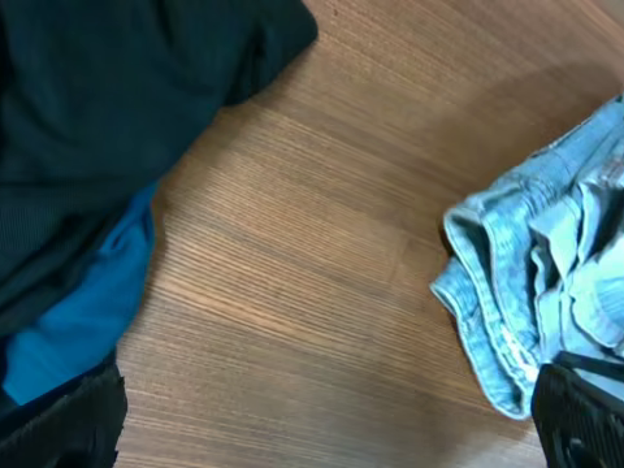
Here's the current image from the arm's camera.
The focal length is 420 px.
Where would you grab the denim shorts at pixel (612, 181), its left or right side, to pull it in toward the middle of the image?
left

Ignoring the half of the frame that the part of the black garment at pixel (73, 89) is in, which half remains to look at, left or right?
right

